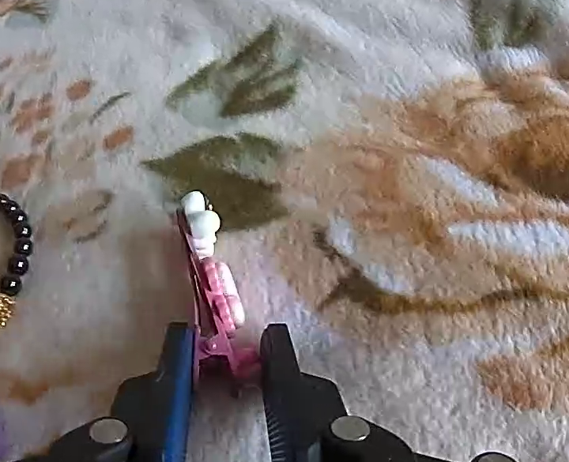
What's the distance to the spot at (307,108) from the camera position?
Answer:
About 17.3 cm.
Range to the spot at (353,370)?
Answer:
About 12.0 cm.
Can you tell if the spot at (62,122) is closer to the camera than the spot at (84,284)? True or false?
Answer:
False.
